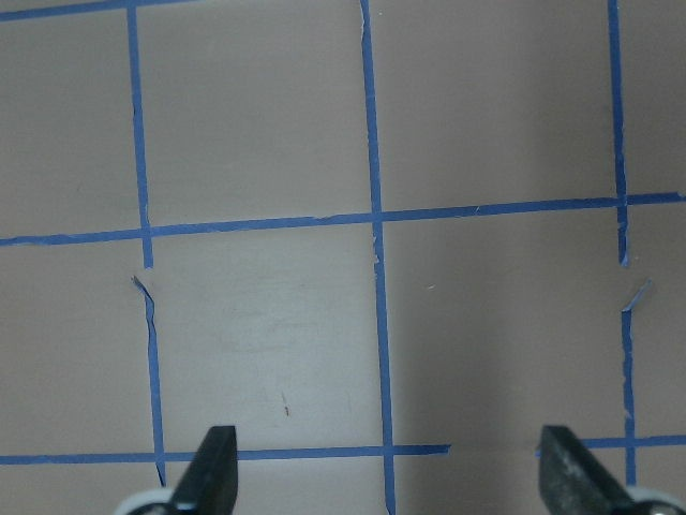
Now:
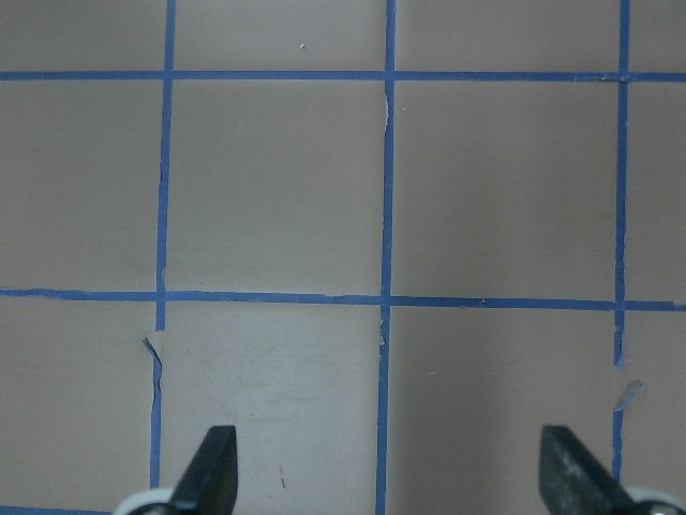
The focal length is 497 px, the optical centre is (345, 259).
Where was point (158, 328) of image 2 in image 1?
[146, 266]
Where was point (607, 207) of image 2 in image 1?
[602, 98]
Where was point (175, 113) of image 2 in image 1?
[142, 41]
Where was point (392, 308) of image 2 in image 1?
[384, 224]
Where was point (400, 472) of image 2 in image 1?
[405, 391]
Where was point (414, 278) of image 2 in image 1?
[404, 191]
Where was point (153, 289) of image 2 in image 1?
[138, 226]
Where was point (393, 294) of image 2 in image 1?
[384, 210]
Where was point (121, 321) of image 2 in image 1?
[109, 261]
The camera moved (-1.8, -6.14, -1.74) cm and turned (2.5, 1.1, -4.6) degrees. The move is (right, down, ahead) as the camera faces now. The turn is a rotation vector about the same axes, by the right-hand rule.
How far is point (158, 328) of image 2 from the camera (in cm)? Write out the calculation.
In image 1: (146, 266)
Lens distortion: small
Corrected for the turn = (146, 266) rotated by (-2.5, -1.1, 4.6) degrees = (134, 271)
Shift in y = 271 - 328 = -57 px
Pixels from centre = 271 - 259 = 12 px
Depth = (focal length · move down - pixels from centre · move ahead) / shift = (497 · (-6.14) - 12 · (-1.74)) / (-57) = (-3051.58 - (-20.88)) / (-57) = -3030.7 / (-57) = 53.2 cm
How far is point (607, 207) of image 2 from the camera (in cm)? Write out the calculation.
In image 1: (602, 98)
Lens distortion: small
Corrected for the turn = (602, 98) rotated by (-2.5, -1.1, 4.6) degrees = (598, 143)
Shift in y = 143 - 207 = -64 px
Pixels from centre = 143 - 259 = -116 px
Depth = (focal length · move down - pixels from centre · move ahead) / shift = (497 · (-6.14) - (-116) · (-1.74)) / (-64) = (-3051.58 - 201.84) / (-64) = -3253.42 / (-64) = 50.8 cm
